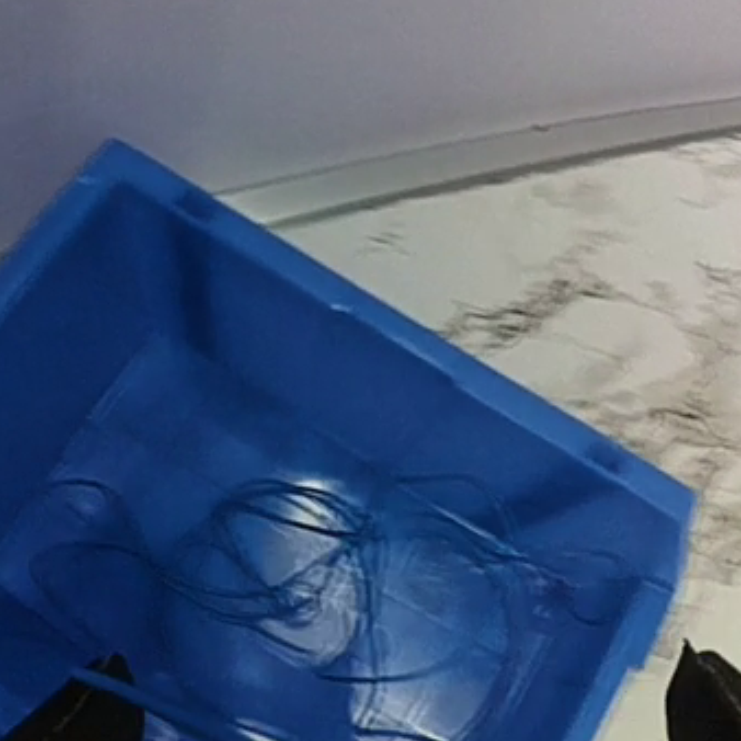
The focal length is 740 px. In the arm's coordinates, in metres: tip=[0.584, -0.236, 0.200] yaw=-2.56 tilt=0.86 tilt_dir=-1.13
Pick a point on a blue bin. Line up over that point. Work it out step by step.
Blue bin: at (378, 579)
Going straight down, the gripper lands at: (326, 659)
Offset right in the picture ~ 0.019 m
Offset up in the picture ~ 0.031 m
Picture right, in the arm's axes = (cos(yaw), sin(yaw)) = (cos(-2.56), sin(-2.56)) = (-0.836, -0.549)
Picture up, in the arm's axes = (-sin(yaw), cos(yaw)) = (0.549, -0.836)
Move = offset right * picture right + offset up * picture up = 0.019 * (-0.836, -0.549) + 0.031 * (0.549, -0.836) = (0.001, -0.036) m
Goal = tip + move = (0.584, -0.236) + (0.001, -0.036) = (0.585, -0.272) m
Distance to move = sqrt(0.001**2 + (-0.036)**2) = 0.036 m
Lined up already (within 0.02 m)? 0.036 >= 0.02, so no
